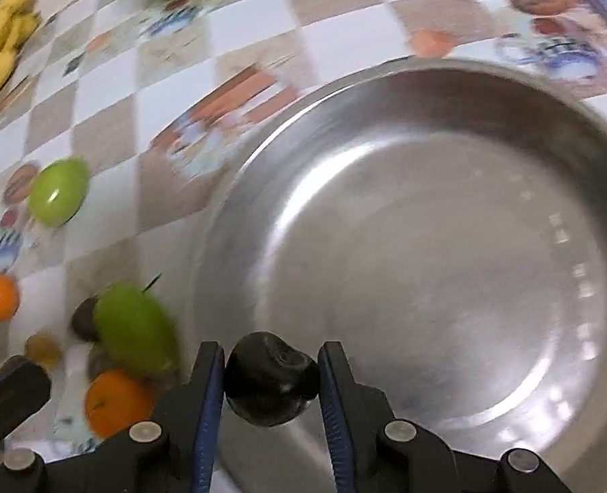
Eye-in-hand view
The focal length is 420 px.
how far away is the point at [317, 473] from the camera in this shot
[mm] 164
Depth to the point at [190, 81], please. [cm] 27.4
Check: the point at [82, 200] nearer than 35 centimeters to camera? Yes
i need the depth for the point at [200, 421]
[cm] 8.2
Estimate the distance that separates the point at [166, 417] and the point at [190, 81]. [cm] 25.3
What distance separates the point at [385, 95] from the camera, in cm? 20.1
